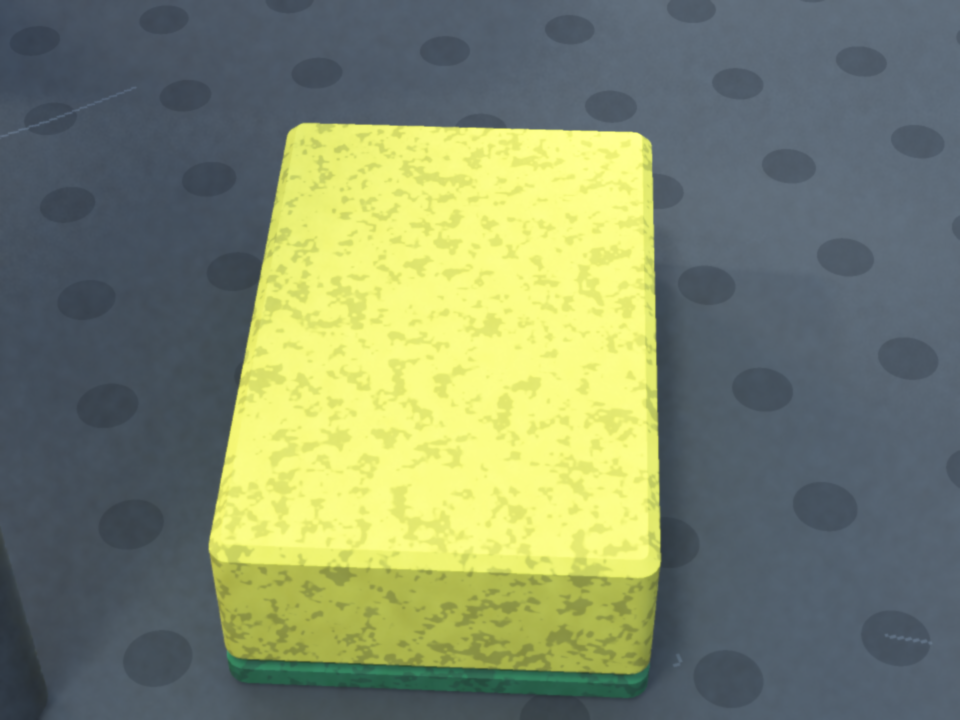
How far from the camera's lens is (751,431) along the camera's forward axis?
0.36 metres

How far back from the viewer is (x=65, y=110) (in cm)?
43.5

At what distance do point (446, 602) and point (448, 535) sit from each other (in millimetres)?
12

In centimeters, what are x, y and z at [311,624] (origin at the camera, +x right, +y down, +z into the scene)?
(-2.8, 4.3, 31.0)

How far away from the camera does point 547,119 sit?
0.43 metres

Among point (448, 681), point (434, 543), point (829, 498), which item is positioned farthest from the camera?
point (829, 498)

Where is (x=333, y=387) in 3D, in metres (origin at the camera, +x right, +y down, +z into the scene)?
(-0.025, 0.005, 0.323)

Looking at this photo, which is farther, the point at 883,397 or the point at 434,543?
the point at 883,397

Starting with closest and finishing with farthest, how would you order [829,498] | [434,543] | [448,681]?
[434,543] < [448,681] < [829,498]

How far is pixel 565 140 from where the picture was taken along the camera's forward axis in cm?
37.0

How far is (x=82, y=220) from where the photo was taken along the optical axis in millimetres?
408

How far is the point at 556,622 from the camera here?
12.06 inches

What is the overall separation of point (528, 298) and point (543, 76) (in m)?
0.12

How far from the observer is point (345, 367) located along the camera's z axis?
32.7cm

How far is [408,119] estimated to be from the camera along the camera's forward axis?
43.2cm

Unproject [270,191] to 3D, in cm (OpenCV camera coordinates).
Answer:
(-4.6, -3.7, 41.5)

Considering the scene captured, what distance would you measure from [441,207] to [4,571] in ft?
0.36

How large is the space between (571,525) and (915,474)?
0.09 metres

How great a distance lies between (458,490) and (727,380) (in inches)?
3.41

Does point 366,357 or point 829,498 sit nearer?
point 366,357

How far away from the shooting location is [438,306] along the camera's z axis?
337 mm

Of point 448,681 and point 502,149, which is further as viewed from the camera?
point 502,149

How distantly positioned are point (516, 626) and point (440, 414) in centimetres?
3.8
